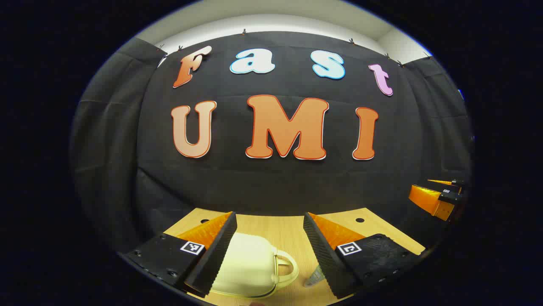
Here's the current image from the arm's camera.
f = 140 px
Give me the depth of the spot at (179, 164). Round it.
approx. 65 centimetres
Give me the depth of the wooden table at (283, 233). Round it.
approx. 56 centimetres
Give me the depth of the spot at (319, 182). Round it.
approx. 63 centimetres
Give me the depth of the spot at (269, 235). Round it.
approx. 55 centimetres
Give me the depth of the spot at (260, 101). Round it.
approx. 55 centimetres
